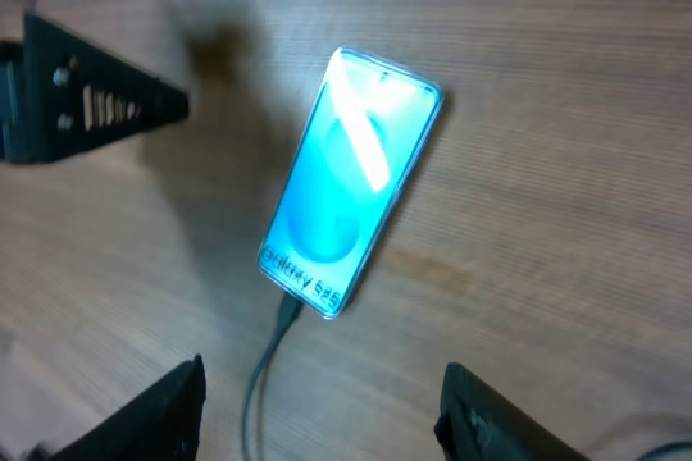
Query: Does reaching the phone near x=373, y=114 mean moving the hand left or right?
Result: Right.
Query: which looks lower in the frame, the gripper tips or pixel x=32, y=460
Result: Pixel x=32, y=460.
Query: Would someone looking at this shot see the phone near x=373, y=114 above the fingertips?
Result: Yes.
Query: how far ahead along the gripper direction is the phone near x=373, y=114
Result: 16.2 centimeters.
